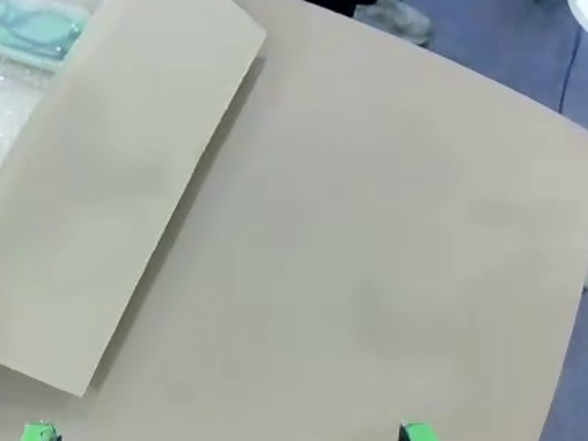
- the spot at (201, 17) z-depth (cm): 45.6
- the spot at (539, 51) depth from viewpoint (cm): 167.7
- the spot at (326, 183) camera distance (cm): 48.6
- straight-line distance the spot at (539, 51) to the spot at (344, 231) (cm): 150.4
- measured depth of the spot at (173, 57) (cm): 44.1
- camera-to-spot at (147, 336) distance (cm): 43.5
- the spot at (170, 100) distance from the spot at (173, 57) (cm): 3.5
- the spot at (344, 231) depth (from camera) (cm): 47.5
